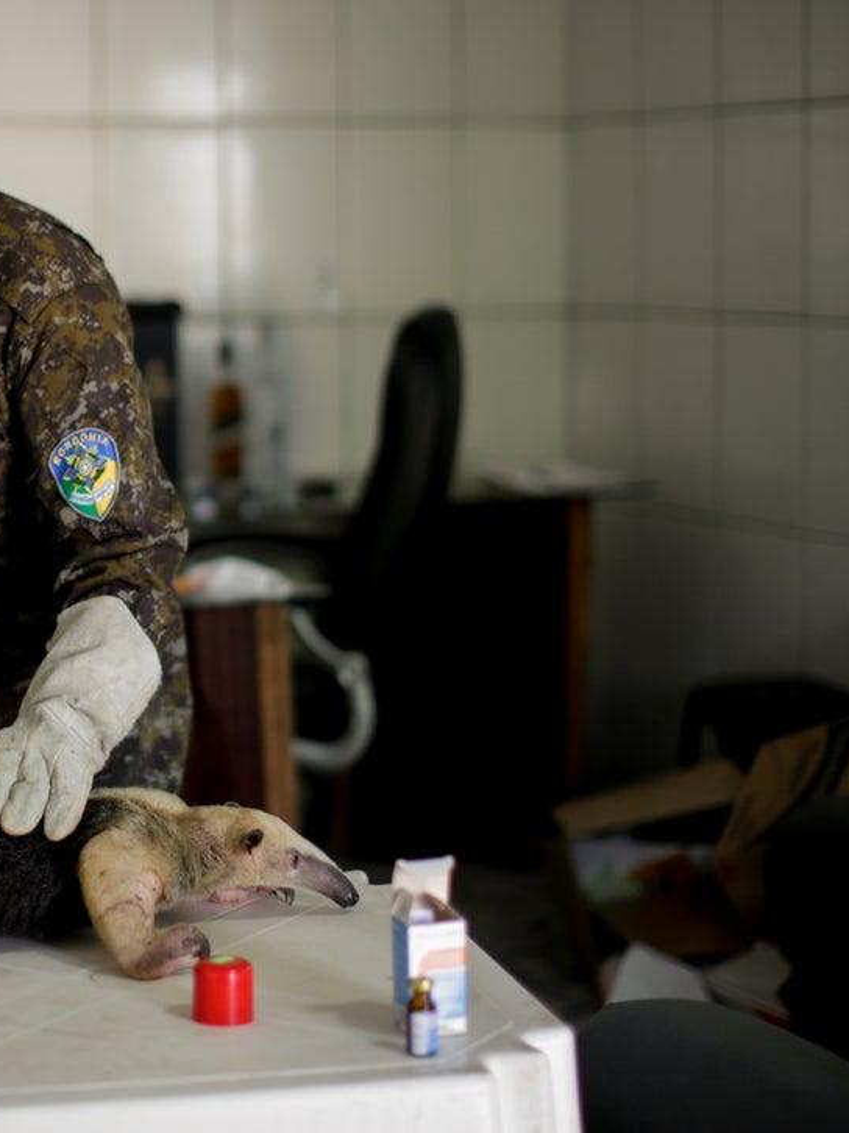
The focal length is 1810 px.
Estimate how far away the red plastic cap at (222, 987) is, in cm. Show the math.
Edges: (222, 955), (222, 1027)
Physical size: about 5.8 cm
Size in the image = 1027 - 955 = 72 px
Distance = focal length * physical size / size in the image = 1810 * 5.8 / 72 = 145.8 cm
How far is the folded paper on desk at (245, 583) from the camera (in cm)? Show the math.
Edges: (176, 590), (300, 586)
Physical size: about 22.2 cm
Size in the image = sqrt((300 - 176)^2 + (590 - 586)^2) = 124 px
Distance = focal length * physical size / size in the image = 1810 * 22.2 / 124 = 324.0 cm
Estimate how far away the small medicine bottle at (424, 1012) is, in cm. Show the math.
Edges: (419, 976), (423, 1057)
Physical size: about 6.2 cm
Size in the image = sqrt((423 - 419)^2 + (1057 - 976)^2) = 81 px
Distance = focal length * physical size / size in the image = 1810 * 6.2 / 81 = 138.5 cm
